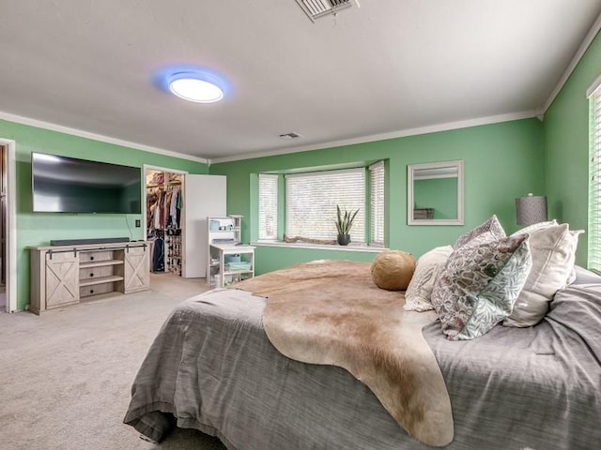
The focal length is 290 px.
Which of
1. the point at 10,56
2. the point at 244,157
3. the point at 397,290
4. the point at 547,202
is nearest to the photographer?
the point at 397,290

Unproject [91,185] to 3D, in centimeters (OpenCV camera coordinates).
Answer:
(-290, -55, 402)

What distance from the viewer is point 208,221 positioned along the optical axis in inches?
204

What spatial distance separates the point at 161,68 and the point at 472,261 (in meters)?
2.59

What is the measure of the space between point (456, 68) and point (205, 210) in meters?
4.53

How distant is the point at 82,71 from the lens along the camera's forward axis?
2.38 metres

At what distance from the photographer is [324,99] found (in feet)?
9.76

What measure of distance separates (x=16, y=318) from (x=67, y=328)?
2.98ft

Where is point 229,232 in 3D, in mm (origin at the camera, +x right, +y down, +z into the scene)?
(-1325, 132, 5418)

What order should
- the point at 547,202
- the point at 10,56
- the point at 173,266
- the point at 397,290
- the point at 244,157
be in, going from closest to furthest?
1. the point at 397,290
2. the point at 10,56
3. the point at 547,202
4. the point at 244,157
5. the point at 173,266

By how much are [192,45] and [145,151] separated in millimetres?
3306

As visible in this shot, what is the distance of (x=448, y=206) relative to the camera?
12.2 feet

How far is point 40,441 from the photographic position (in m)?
1.45

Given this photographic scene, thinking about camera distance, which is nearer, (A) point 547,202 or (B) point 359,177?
(A) point 547,202

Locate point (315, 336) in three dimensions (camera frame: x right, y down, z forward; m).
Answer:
(0.06, 0.44, 1.14)

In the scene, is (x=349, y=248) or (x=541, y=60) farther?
(x=349, y=248)

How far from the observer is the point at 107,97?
289 cm

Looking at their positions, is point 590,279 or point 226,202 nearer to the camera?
point 590,279

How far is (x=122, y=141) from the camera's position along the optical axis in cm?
446

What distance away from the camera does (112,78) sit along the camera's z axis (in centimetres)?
249

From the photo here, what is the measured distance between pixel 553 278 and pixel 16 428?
2.68m

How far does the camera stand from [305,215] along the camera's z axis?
17.2ft

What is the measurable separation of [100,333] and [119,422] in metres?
1.56
